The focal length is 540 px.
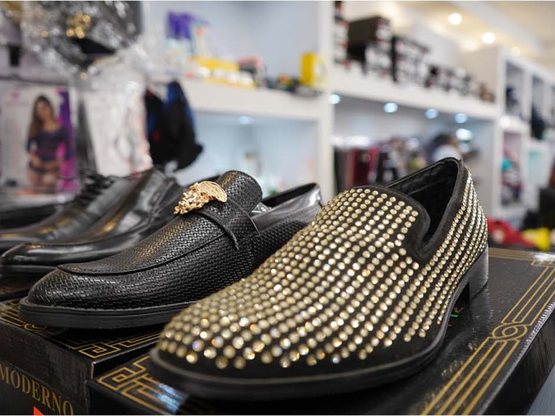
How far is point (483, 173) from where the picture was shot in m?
3.68

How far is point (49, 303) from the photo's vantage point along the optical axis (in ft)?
1.37

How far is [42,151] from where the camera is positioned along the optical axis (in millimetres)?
1413

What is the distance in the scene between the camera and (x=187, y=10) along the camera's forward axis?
6.71ft

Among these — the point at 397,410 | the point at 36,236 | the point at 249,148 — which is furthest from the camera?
the point at 249,148

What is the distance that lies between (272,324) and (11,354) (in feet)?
1.01

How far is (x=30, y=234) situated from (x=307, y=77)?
1.48 meters

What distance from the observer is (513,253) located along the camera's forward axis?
2.30 ft

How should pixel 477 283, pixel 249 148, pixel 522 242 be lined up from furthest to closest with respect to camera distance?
pixel 249 148, pixel 522 242, pixel 477 283

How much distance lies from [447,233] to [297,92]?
1.65m

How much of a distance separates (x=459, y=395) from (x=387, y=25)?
8.76 ft

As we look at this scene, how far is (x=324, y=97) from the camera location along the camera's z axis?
7.07 feet

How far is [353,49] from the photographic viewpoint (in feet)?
8.97

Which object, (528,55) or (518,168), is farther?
(528,55)

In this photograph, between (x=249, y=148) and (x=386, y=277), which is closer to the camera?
(x=386, y=277)

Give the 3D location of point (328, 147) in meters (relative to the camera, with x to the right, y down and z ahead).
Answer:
(0.21, -0.25, 2.23)

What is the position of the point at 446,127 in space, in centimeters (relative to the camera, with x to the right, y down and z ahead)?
(123, -58, 392)

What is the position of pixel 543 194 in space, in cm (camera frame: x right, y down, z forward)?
(141, -7, 286)

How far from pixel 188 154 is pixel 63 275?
1271mm

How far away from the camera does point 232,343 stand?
281 mm

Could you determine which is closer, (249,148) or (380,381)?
(380,381)

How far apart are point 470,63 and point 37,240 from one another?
368 cm

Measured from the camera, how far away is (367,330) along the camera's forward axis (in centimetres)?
31
